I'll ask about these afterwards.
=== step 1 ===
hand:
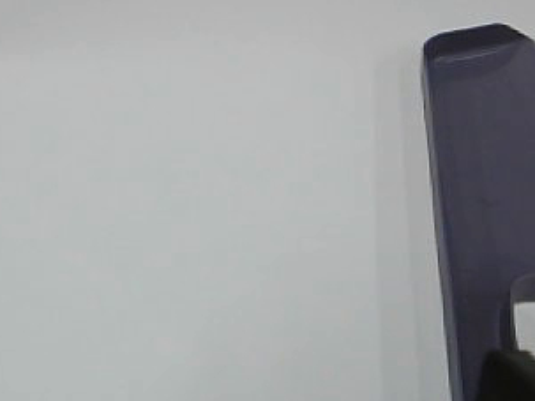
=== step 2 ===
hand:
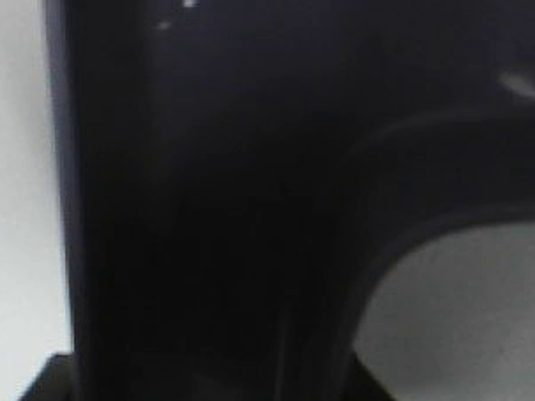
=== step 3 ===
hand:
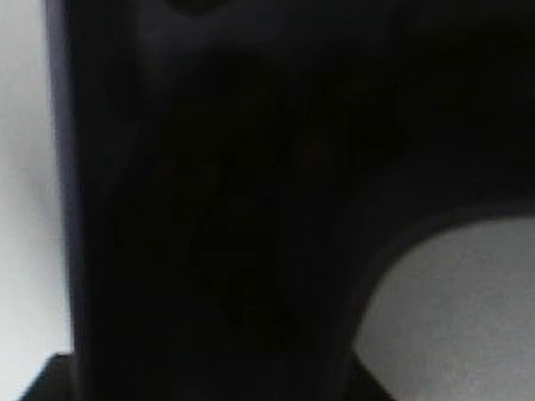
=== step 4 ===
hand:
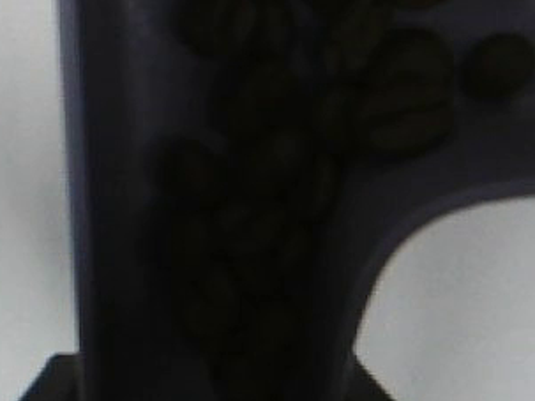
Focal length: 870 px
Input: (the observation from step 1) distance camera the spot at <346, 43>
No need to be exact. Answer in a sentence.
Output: It's 58 cm away.
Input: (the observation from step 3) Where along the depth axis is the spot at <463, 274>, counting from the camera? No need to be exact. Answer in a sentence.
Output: It's about 14 cm away.
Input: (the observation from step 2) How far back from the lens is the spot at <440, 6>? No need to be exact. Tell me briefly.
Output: About 12 cm from the camera.
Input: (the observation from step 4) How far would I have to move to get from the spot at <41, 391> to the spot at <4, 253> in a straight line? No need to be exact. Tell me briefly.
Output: approx 7 cm
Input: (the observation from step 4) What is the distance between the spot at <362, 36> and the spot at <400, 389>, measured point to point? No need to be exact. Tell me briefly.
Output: Estimated: 9 cm.
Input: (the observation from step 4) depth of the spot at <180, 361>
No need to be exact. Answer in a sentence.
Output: Its depth is about 13 cm.
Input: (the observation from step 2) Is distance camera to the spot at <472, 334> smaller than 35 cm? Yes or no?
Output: yes
